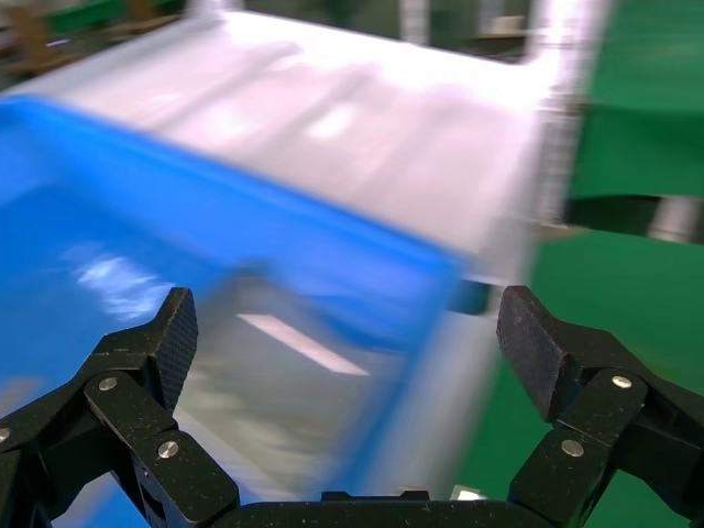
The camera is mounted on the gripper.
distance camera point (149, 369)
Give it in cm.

11.5 cm

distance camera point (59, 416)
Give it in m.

0.094 m

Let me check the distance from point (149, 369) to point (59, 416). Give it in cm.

2.4 cm

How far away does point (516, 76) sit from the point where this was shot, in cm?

65.1 cm

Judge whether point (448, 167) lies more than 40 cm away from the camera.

yes

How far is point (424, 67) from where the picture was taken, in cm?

69.5 cm

